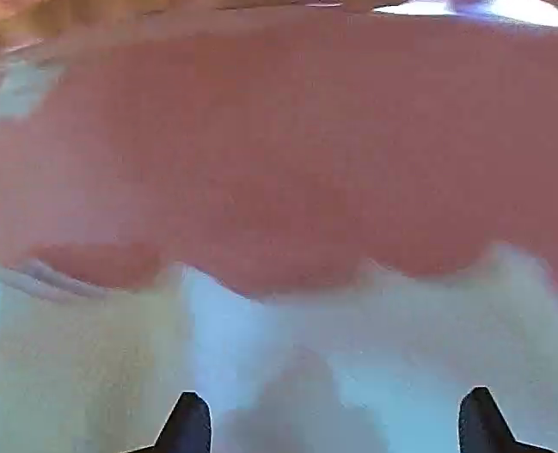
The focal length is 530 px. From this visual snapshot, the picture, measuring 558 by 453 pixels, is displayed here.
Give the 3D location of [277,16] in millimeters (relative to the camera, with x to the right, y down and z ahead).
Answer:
(-4, -170, 414)

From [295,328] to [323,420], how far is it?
0.043 m

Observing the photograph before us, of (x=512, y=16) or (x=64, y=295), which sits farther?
(x=512, y=16)

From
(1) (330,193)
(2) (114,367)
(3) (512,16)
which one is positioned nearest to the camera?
(2) (114,367)

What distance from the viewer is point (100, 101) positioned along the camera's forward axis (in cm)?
41.1

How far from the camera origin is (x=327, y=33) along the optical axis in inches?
15.33

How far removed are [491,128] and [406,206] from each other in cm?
7.9

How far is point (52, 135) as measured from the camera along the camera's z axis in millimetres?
404

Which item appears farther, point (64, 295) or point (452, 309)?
point (64, 295)

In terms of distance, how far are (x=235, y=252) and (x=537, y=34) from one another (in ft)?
0.873

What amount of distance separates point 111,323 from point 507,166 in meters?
0.228

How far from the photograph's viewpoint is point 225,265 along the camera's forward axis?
28.7 centimetres

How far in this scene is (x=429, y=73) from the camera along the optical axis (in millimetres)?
341

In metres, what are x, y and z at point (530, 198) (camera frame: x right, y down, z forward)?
(0.133, -0.017, 0.265)

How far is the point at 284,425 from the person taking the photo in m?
0.206

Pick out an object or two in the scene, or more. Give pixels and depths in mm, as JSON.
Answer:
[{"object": "blanket", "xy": [505, 141], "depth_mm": 293}]

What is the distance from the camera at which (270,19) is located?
415 mm

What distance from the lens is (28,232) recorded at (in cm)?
34.6
